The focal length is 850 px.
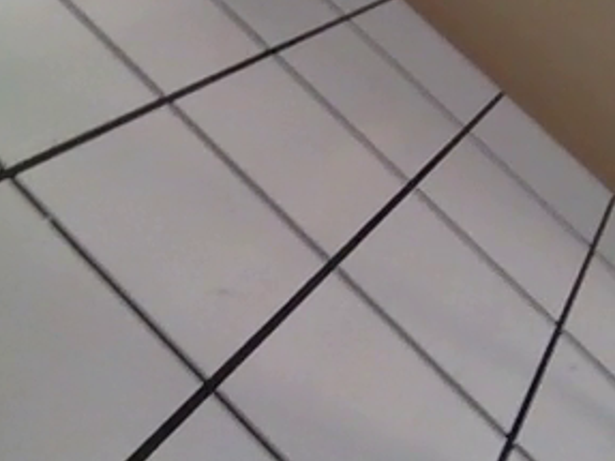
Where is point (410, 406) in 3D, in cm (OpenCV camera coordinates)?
(3.8, 6.7, 33.0)

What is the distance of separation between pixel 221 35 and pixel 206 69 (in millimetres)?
36

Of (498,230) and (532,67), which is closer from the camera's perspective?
(498,230)

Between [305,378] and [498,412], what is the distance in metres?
0.098

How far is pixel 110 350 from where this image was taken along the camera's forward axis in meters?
0.260

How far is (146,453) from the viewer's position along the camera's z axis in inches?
9.63

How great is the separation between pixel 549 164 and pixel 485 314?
7.70 inches

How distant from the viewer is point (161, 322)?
11.03 inches

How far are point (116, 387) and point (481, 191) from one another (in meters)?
0.286

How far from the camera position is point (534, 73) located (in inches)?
25.56

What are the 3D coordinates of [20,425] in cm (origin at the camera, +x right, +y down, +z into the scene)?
(-7.9, 5.4, 22.5)

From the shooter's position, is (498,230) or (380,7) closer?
(498,230)

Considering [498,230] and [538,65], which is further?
[538,65]

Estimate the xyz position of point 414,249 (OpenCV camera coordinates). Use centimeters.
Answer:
(4.8, 0.9, 40.4)

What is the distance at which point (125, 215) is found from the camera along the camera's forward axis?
302 millimetres

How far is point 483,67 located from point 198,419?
465mm

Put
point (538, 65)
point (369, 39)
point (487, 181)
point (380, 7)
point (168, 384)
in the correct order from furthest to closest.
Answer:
point (538, 65), point (380, 7), point (369, 39), point (487, 181), point (168, 384)

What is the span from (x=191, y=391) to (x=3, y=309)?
0.065 meters

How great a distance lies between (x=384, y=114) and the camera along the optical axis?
477mm

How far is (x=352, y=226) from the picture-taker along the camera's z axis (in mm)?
387

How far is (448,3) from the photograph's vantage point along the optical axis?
65.5 centimetres

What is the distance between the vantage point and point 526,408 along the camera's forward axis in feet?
1.234

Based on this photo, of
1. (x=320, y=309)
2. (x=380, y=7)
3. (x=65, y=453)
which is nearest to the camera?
(x=65, y=453)
